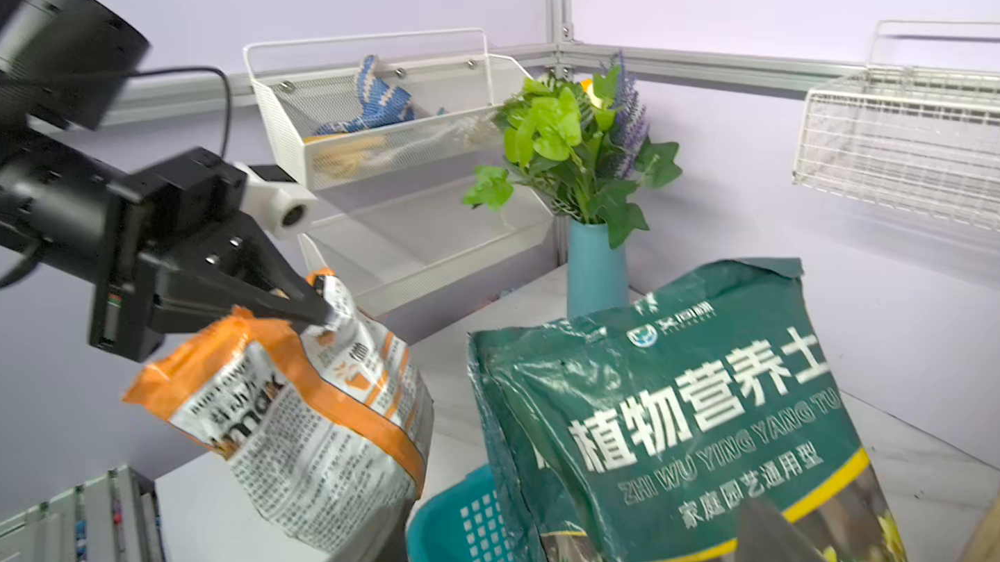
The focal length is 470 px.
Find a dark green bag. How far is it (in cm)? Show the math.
Pixel: (694, 416)
Endpoints: (515, 553), (867, 456)
Size in pixels = √((867 - 515)² + (553 - 456)²) = 365 px
True size ≈ 23.2 cm
Distance from the camera = focal length · true size / size in pixels = 470 · 23.2 / 365 = 29.9 cm
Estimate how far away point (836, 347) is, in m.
0.631
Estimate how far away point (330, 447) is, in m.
0.242
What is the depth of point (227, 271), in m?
0.260
